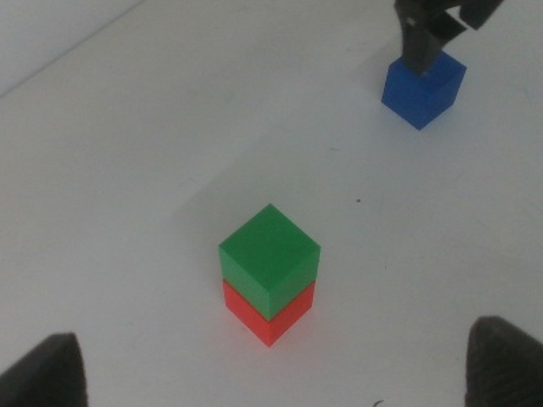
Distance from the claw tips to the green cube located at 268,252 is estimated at 29 centimeters.
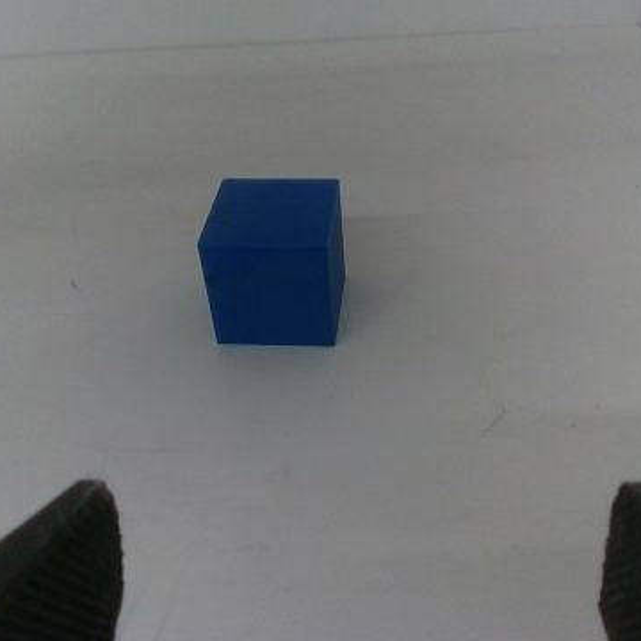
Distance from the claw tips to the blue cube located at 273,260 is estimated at 20 centimeters.
